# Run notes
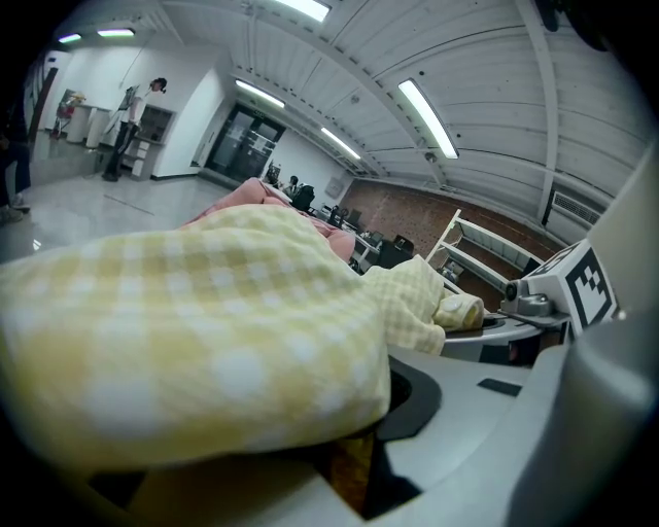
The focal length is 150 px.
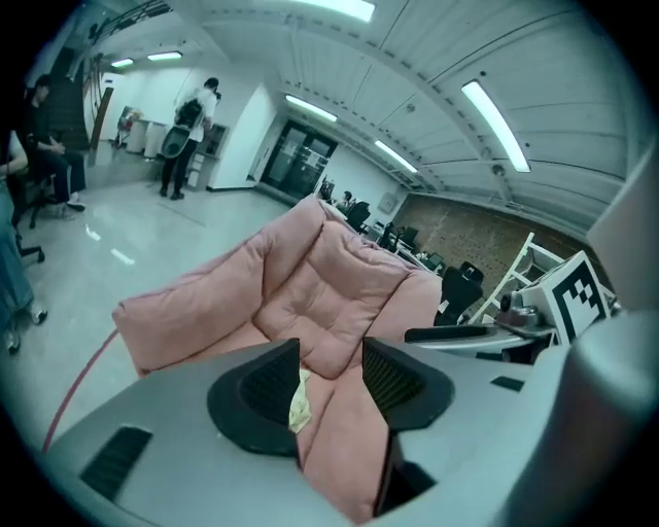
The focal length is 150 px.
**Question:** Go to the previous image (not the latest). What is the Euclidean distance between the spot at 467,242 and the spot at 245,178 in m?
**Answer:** 5.96 m

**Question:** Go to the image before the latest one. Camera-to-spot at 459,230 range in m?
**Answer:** 2.25 m

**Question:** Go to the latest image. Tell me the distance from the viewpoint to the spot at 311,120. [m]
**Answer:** 3.50 m

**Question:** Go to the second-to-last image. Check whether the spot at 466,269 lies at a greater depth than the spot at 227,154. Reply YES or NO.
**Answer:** NO

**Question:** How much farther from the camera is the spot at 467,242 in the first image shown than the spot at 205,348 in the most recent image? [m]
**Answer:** 1.81 m

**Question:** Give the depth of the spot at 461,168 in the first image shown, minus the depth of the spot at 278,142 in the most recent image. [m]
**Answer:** -2.10 m

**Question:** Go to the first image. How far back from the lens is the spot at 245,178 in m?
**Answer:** 4.27 m

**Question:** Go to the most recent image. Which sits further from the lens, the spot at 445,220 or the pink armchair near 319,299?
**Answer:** the spot at 445,220

